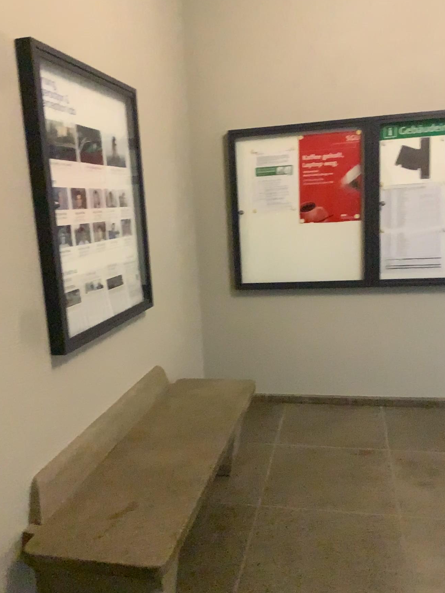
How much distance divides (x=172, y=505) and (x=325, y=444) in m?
1.64

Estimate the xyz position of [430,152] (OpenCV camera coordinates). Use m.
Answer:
(1.36, -0.94, 3.55)

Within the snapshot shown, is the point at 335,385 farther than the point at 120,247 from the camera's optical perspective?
Yes

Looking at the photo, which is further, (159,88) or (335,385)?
(335,385)

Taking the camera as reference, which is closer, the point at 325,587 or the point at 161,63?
the point at 325,587

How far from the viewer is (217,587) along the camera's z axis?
2162mm

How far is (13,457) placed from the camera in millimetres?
1780

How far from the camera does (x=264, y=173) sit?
3820mm

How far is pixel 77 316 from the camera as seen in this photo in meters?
2.21

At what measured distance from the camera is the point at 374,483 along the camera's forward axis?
2855 mm

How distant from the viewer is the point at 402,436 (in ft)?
11.0

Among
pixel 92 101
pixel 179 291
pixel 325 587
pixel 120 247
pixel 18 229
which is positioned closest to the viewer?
pixel 18 229

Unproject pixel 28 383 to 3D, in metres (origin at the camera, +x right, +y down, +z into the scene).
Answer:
(-0.67, 0.30, 1.87)

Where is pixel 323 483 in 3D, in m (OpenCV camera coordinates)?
(0.54, 0.99, 2.88)

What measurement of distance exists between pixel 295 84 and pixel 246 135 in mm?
464

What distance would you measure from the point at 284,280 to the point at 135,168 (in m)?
1.54

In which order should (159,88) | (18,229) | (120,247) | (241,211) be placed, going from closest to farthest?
(18,229) → (120,247) → (159,88) → (241,211)

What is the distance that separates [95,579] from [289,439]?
1808 millimetres

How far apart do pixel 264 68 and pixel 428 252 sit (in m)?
1.67

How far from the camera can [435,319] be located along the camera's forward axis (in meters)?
3.73

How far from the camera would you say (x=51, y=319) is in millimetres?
2004

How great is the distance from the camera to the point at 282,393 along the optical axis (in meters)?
4.08

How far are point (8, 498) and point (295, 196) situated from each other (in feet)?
8.99
